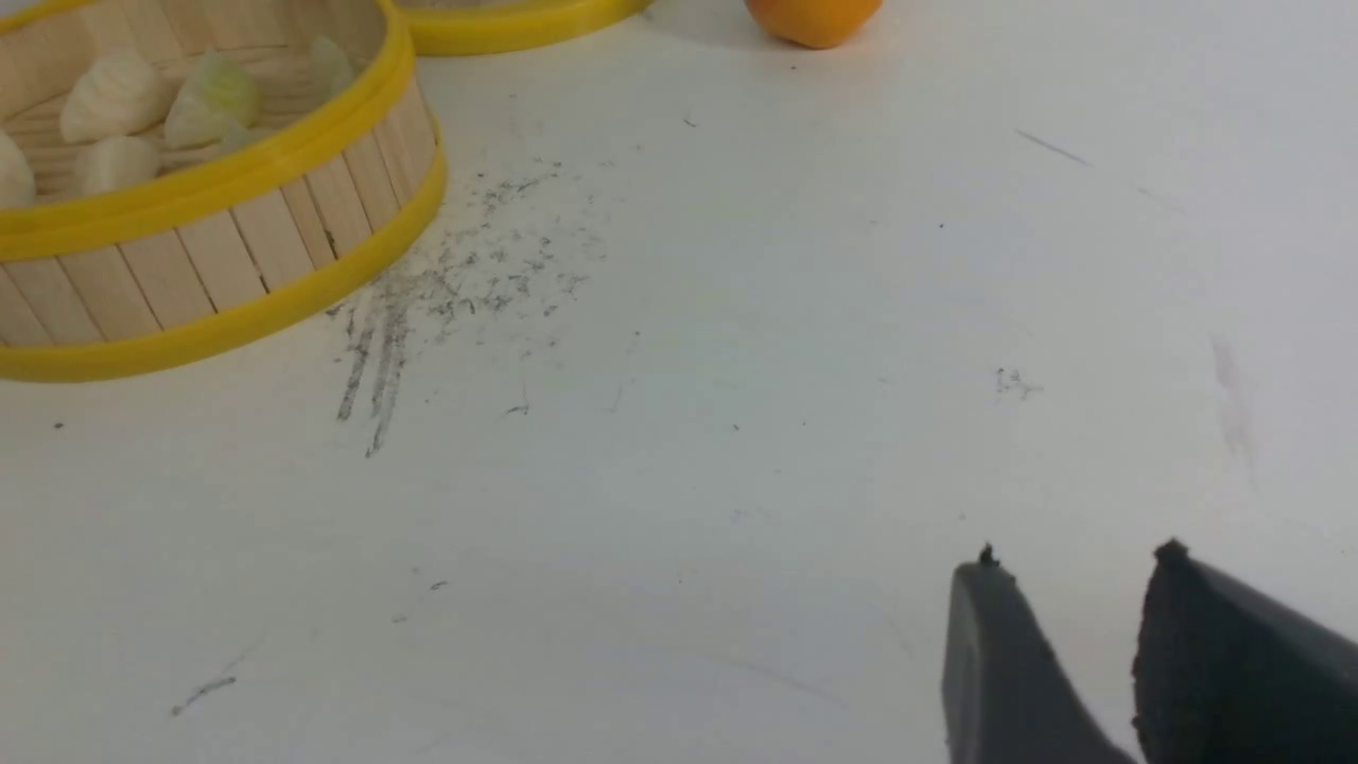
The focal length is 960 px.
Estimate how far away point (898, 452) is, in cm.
29.1
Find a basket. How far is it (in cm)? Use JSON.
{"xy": [157, 272], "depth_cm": 32.4}
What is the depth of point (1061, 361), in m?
0.316
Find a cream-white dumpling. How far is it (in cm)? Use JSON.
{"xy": [120, 97], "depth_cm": 41.5}
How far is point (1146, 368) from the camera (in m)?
0.310
